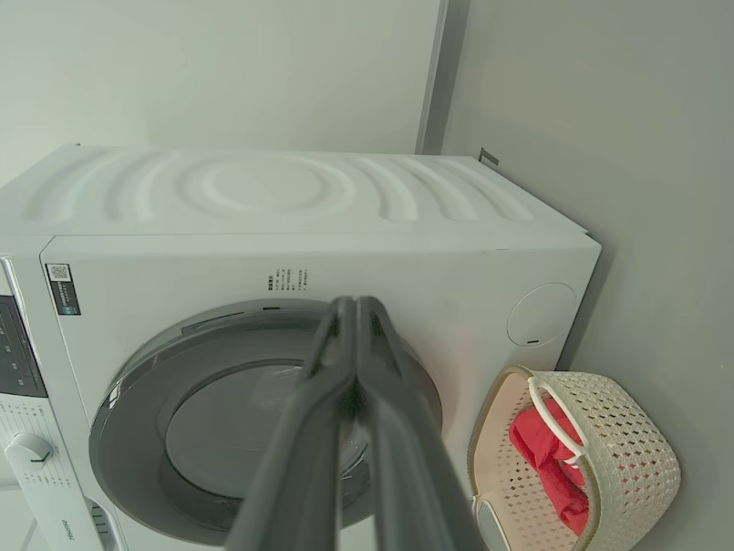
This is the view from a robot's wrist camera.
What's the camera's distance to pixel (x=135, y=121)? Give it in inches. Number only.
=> 36.2
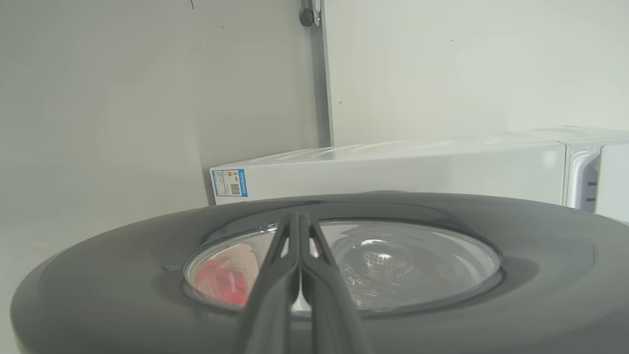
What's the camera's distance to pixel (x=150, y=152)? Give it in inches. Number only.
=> 20.5
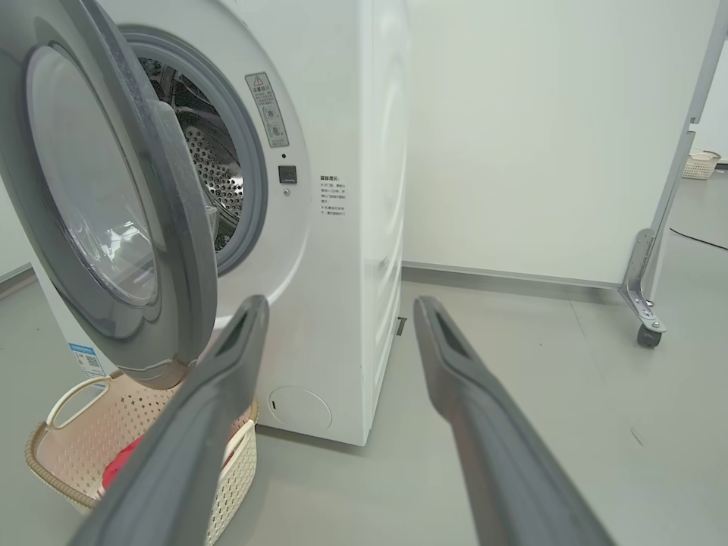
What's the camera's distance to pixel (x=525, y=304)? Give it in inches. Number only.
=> 42.9
